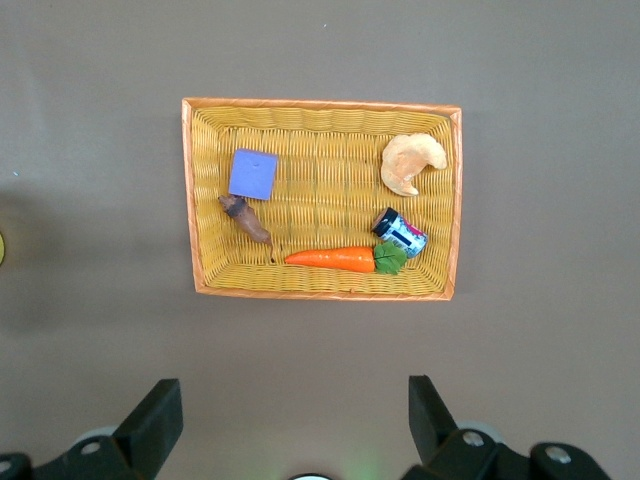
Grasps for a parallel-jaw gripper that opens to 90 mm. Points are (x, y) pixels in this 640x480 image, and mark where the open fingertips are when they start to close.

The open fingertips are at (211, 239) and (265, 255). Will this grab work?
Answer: No

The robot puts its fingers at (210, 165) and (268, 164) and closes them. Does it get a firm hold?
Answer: No

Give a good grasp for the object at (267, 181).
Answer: [[222, 185], [278, 200]]

